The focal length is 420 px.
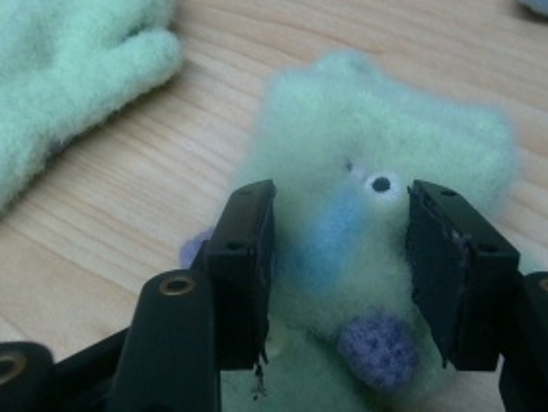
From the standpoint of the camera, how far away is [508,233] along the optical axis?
0.380 feet

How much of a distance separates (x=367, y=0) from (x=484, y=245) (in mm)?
136

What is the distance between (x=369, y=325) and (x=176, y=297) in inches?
1.51

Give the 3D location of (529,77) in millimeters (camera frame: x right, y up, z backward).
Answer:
(90, 45, -143)

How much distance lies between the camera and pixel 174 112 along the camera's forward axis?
0.485 feet

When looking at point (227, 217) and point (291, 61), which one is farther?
point (291, 61)

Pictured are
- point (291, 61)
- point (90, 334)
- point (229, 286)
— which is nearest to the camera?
point (229, 286)

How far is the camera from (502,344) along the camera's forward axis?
0.229 ft

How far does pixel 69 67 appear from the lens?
0.136 m

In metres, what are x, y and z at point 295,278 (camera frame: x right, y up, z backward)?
(0.004, -0.015, -0.087)

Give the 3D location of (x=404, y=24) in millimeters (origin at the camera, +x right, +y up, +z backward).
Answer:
(51, 71, -161)

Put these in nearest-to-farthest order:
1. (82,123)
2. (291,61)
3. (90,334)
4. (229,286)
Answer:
(229,286) < (90,334) < (82,123) < (291,61)

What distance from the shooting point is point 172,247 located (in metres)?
0.123

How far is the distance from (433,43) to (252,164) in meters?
0.098

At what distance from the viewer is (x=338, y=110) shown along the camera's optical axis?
10.3cm

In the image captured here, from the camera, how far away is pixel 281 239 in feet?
0.295

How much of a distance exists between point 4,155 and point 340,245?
0.098 m

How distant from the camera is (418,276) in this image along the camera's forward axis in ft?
0.279

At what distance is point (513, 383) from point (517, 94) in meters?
0.110

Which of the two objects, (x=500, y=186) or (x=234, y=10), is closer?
(x=500, y=186)

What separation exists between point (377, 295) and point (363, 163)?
0.035 metres

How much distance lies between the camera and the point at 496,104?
0.453ft
